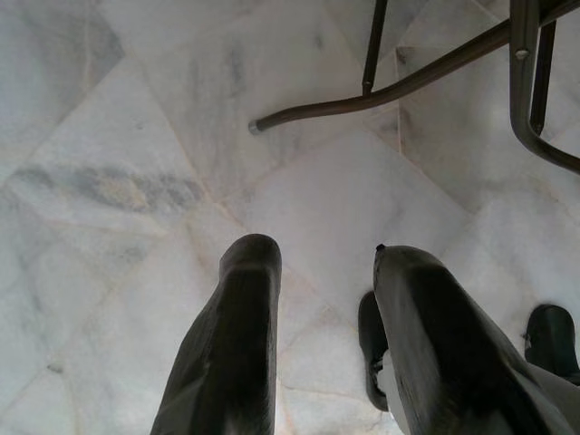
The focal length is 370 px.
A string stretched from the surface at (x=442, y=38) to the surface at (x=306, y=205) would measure 38.4 centimeters.
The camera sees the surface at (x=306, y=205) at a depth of 64.3 centimeters.
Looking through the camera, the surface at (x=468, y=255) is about 61.8 centimeters away.
